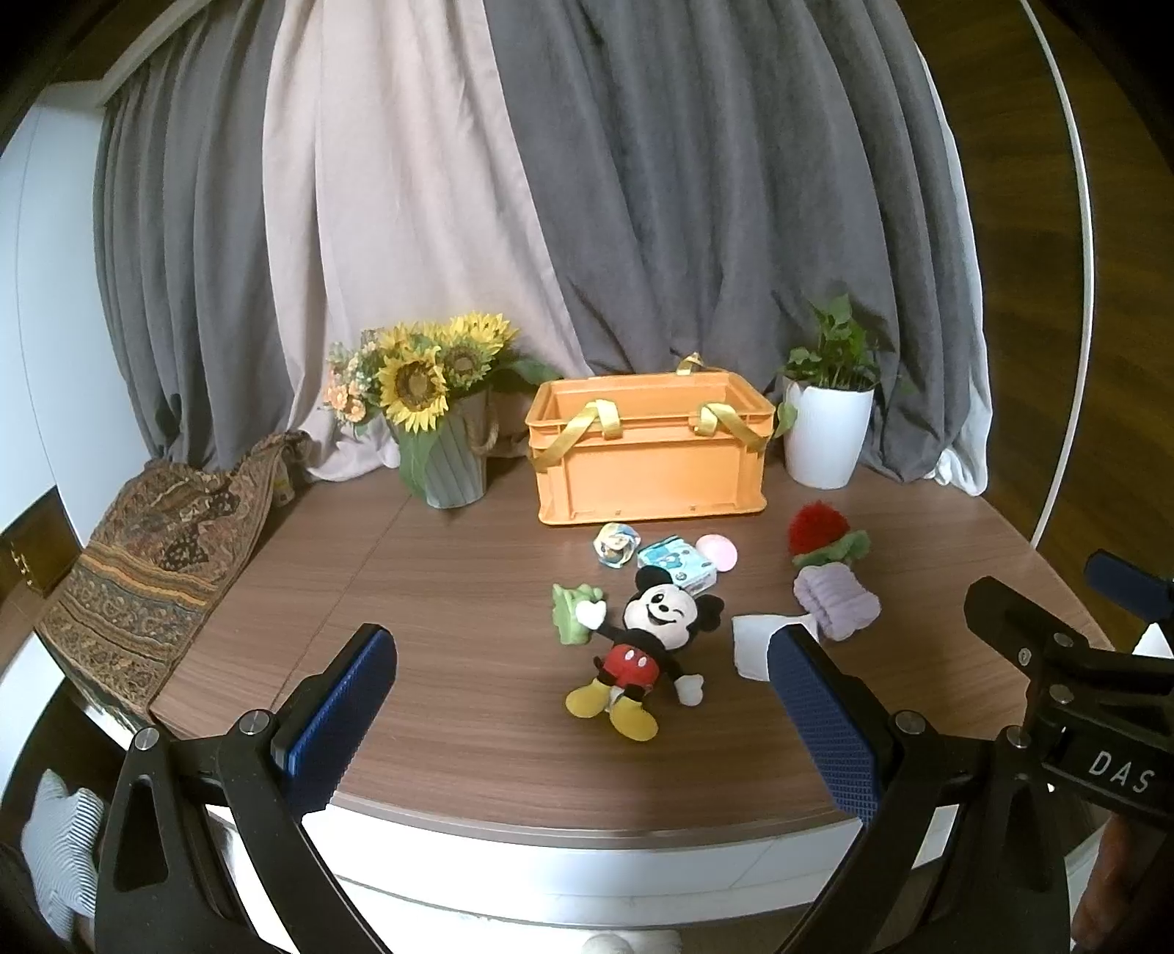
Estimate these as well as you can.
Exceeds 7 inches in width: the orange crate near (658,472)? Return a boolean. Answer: True
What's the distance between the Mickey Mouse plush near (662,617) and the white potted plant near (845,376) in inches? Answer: Approximately 17.7 inches.
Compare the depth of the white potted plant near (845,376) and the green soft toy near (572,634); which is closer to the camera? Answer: The green soft toy.
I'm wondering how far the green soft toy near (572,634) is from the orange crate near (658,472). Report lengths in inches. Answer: Approximately 9.3 inches.
